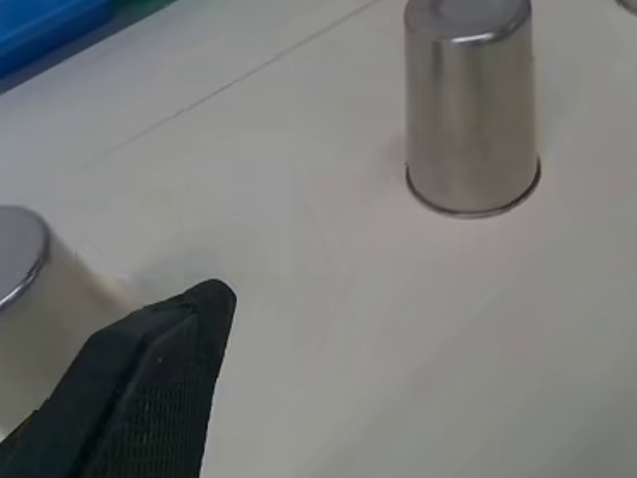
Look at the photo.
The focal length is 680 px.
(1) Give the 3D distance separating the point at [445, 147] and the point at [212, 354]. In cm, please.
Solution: 18.1
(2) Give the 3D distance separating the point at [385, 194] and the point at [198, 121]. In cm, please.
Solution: 11.7
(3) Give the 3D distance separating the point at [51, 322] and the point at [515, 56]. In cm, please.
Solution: 17.2
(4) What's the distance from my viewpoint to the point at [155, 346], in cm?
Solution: 7.8
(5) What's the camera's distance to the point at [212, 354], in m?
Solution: 0.096
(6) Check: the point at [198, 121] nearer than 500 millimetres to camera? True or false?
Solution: True.
